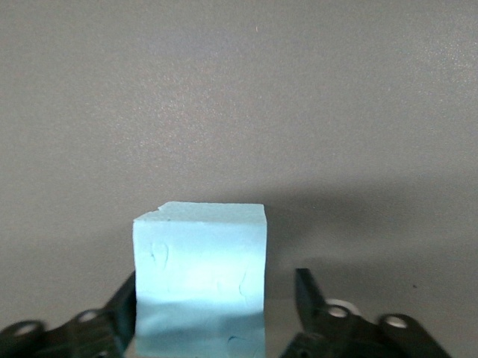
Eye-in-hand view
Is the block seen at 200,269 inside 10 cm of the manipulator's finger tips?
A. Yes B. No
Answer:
A
